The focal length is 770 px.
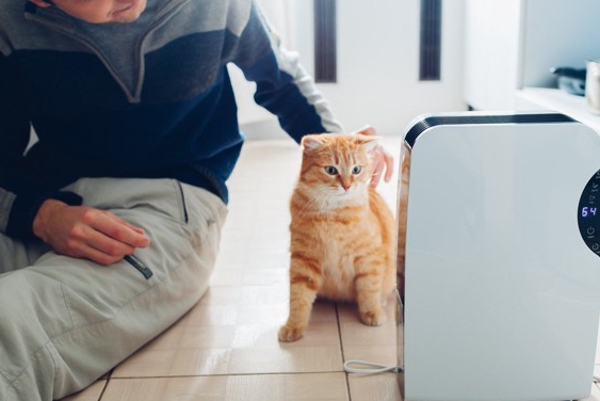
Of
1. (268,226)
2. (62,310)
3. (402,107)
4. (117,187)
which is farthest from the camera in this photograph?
(402,107)

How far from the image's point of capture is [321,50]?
273cm

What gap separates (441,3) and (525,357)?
6.15 ft

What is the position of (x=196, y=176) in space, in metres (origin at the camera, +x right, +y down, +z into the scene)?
(-0.19, -0.04, 1.40)

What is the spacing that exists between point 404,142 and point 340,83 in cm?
175

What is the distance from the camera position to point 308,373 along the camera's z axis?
3.89 feet

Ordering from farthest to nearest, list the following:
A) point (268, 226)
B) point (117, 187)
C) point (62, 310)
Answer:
point (268, 226) > point (117, 187) > point (62, 310)

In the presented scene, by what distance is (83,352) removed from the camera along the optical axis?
114cm

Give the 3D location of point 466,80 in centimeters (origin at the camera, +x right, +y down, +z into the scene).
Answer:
(59, -42, 272)

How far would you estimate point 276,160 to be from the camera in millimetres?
2483

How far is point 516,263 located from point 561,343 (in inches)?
5.5

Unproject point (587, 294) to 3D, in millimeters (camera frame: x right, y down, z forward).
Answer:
(381, 125, 1023)

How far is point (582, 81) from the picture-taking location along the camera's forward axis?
2.01m

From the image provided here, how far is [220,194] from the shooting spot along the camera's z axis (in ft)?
4.72

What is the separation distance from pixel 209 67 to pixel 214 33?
0.19 feet

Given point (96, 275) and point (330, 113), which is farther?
point (330, 113)

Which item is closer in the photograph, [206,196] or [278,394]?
[278,394]

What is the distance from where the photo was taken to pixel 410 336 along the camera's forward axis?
104 cm

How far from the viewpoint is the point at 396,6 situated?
268 cm

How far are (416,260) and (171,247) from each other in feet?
1.55

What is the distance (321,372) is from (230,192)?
1.02 metres

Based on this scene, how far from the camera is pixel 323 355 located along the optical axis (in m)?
1.24
